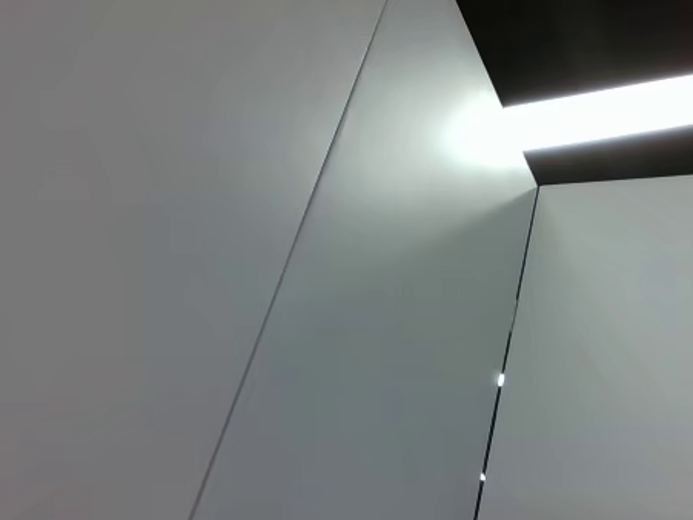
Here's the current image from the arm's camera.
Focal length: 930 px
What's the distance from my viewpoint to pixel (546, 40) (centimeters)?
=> 246.8 centimeters
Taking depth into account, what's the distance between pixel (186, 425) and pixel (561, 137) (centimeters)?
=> 249.3 centimeters
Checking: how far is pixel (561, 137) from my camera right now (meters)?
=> 2.890 meters
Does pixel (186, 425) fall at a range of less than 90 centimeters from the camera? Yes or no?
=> yes
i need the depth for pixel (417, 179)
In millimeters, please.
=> 884 millimeters
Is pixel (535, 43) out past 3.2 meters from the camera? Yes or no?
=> no
